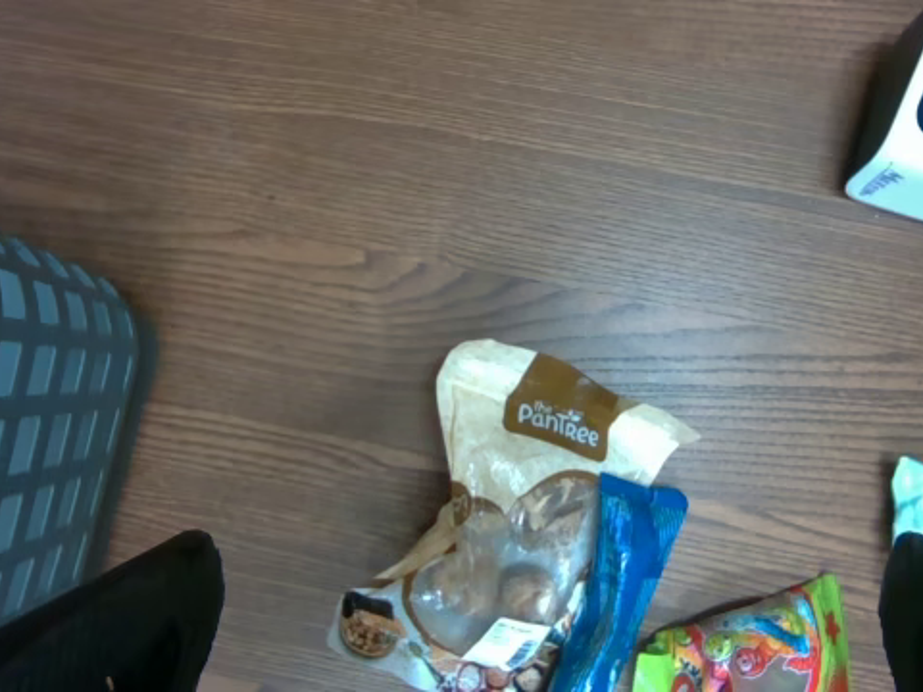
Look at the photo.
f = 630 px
Please estimate the fingertips' distance from the blue packet at (641, 510).
approximately 296 mm
